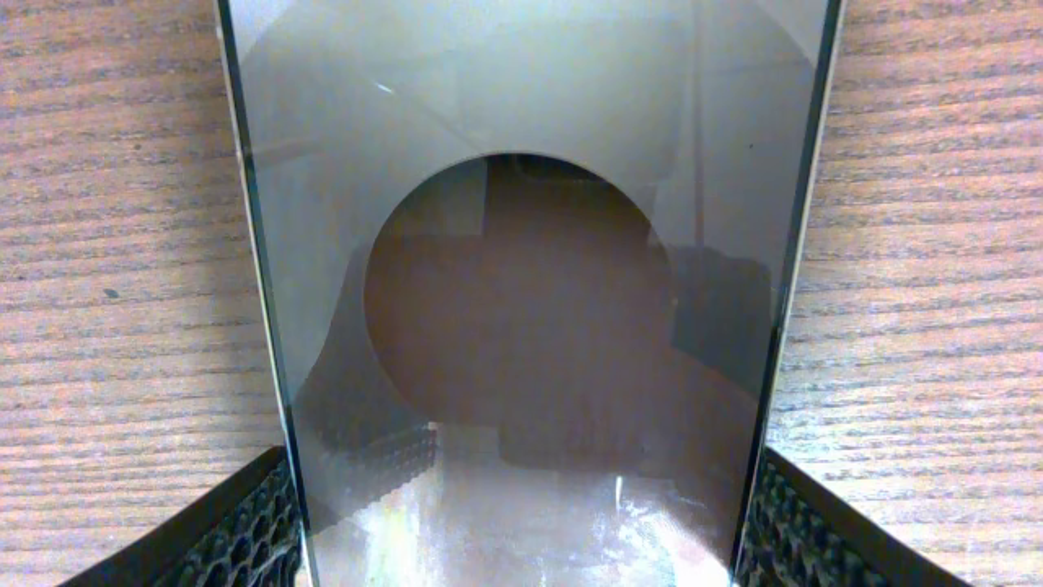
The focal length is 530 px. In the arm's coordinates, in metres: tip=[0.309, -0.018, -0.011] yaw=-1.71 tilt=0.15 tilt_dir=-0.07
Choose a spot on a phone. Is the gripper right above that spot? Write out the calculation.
Phone: pixel (530, 160)
Where the gripper would land: (520, 481)
Gap right in the picture ≈ 0.001 m
Gap up in the picture ≈ 0.056 m
Picture right, in the arm's axes = (cos(yaw), sin(yaw)) = (cos(-1.71), sin(-1.71)) = (-0.139, -0.990)
Picture up, in the arm's axes = (-sin(yaw), cos(yaw)) = (0.990, -0.139)
Move = gap right × picture right + gap up × picture up = 0.001 × (-0.139, -0.990) + 0.056 × (0.990, -0.139) = (0.055, -0.009) m
Goal = tip + move = (0.309, -0.018) + (0.055, -0.009) = (0.364, -0.027) m
Distance to move = √(0.055² + (-0.009)²) = 0.056 m
Lined up (within 0.02 m)? 0.056 ≥ 0.02, so no
